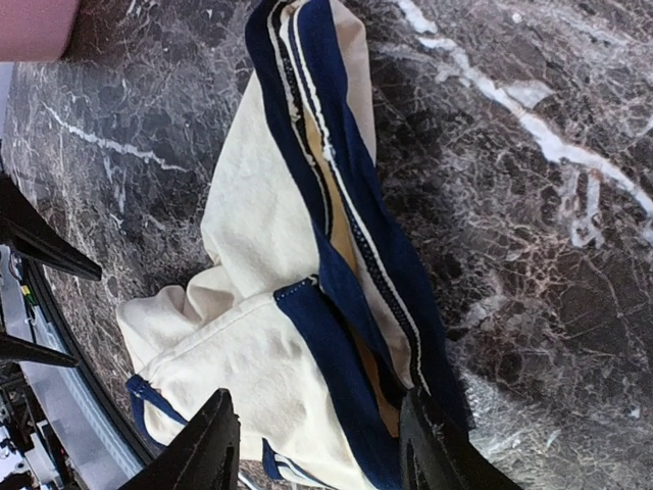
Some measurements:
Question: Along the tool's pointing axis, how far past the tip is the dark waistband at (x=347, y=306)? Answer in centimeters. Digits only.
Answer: 1.7

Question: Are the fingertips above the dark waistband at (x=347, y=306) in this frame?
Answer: no

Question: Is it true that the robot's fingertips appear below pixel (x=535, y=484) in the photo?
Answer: no

